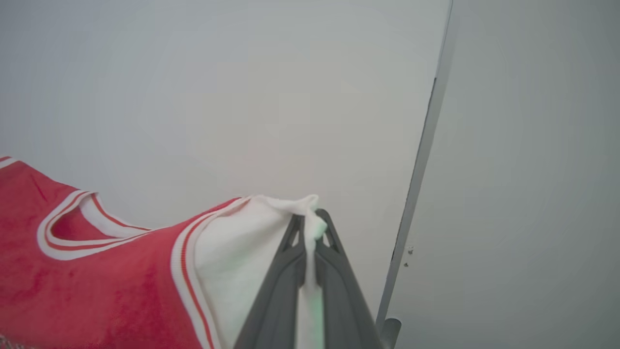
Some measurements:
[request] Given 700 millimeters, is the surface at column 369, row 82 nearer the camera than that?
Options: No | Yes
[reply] Yes
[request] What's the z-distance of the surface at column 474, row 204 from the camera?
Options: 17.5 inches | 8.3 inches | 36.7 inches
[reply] 17.5 inches
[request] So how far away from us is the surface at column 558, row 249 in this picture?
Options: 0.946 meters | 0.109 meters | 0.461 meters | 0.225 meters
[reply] 0.461 meters
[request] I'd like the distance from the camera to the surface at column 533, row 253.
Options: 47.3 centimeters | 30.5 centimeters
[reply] 47.3 centimeters
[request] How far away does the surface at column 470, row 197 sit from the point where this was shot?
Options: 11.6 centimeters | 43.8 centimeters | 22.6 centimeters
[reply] 43.8 centimeters
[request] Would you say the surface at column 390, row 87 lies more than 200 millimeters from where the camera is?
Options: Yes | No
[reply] Yes
